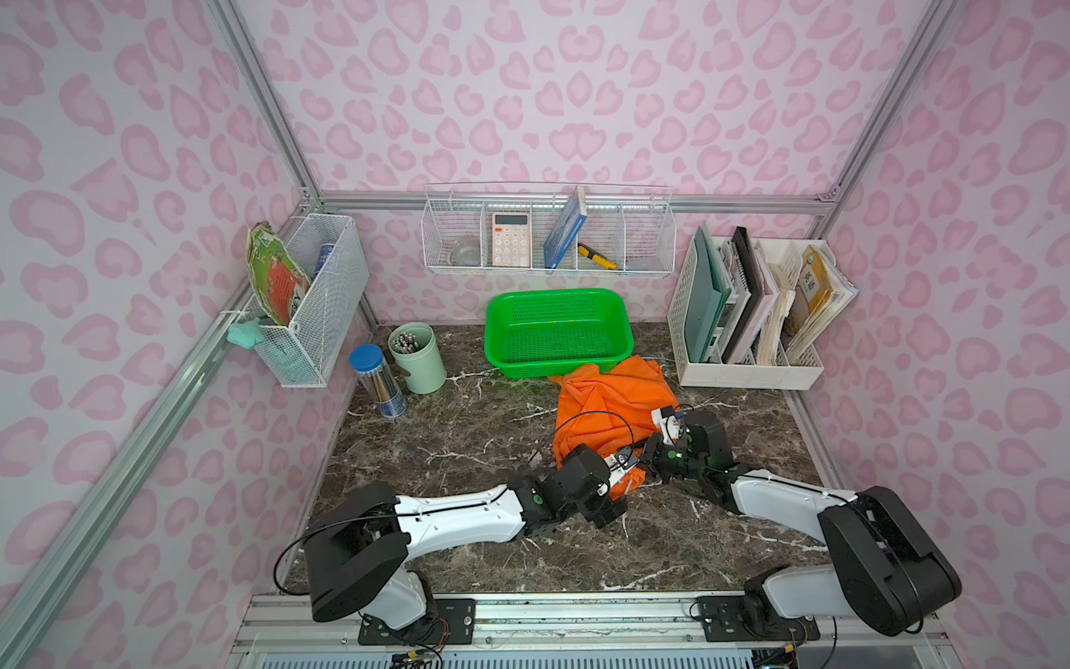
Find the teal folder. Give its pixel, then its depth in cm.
(708, 300), 88.8 cm
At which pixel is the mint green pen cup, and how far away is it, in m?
(413, 345), 0.950 m
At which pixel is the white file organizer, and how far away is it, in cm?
(723, 326), 100.9 cm
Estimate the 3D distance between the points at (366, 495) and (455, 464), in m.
0.50
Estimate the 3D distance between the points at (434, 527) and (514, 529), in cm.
12.5
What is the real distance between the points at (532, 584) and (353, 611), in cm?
41.2
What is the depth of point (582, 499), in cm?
63.2
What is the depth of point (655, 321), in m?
1.25
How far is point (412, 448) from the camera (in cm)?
98.1
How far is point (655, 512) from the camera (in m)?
0.88
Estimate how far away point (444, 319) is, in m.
1.27
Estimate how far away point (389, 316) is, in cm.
126.7
